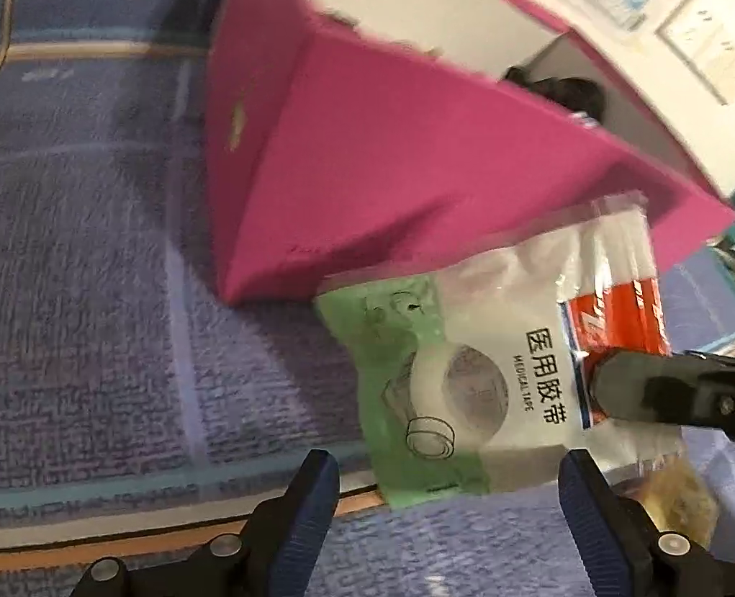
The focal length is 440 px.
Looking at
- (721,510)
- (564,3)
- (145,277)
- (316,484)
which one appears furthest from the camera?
(564,3)

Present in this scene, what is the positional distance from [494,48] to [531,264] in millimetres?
322

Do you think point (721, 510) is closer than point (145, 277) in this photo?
No

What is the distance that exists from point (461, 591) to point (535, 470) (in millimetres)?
53

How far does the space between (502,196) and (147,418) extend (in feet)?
0.448

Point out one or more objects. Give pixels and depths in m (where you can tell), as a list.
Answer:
- blue-purple mat [52,306]
- pink box [390,155]: 0.118 m

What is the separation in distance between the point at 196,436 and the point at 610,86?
1.225 feet

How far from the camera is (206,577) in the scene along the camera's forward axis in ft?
0.215

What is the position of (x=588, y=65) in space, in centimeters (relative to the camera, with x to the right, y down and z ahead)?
(17.9, -20.9, 31.3)

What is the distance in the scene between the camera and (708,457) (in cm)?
21.7

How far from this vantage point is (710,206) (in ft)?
0.632

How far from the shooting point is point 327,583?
0.110 m

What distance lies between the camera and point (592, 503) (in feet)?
0.256

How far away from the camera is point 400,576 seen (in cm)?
11.9

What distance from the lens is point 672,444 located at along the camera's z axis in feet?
0.312

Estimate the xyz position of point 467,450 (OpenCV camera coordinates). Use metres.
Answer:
(0.027, 0.042, 0.115)

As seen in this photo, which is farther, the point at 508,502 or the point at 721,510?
the point at 721,510

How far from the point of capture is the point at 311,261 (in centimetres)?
15.1
